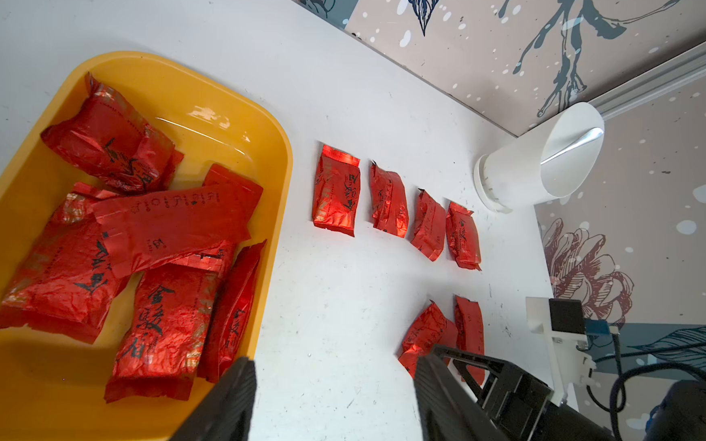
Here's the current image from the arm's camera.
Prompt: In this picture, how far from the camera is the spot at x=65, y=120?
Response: approx. 167 millimetres

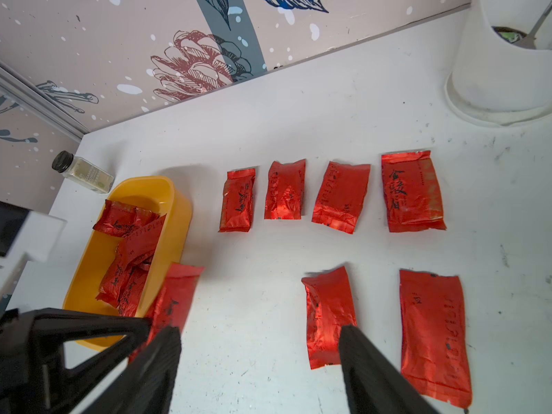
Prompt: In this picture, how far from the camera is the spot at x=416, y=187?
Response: approx. 289 millimetres

